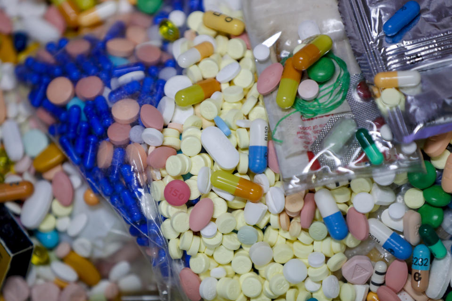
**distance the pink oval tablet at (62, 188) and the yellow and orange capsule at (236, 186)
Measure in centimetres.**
Best guess: 7.4 centimetres.

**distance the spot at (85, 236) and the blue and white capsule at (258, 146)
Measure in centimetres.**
Best guess: 8.0 centimetres.

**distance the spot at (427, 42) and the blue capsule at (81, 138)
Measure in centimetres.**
Best guess: 12.3 centimetres.

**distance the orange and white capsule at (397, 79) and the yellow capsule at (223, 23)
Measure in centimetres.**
Best guess: 7.1 centimetres.

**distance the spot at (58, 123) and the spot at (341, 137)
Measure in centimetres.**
Best guess: 10.6 centimetres.

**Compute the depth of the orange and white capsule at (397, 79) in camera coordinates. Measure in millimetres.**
Maybe 182 millimetres.

